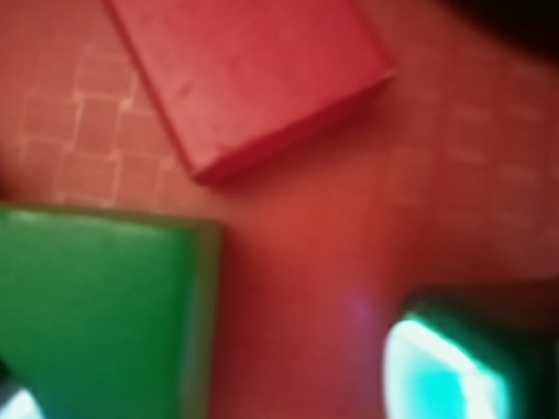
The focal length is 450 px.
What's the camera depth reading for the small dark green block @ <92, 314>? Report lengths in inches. 1.6
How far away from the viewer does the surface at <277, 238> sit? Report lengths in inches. 2.7
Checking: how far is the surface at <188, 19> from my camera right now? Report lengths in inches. 2.2
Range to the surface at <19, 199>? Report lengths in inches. 2.7
